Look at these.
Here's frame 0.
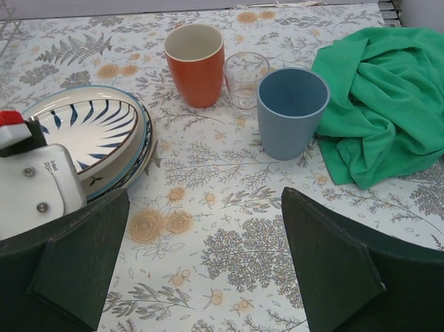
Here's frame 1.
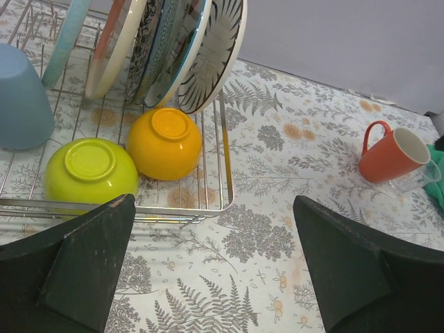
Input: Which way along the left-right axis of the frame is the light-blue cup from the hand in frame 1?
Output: left
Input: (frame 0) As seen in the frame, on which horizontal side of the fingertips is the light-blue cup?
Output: right
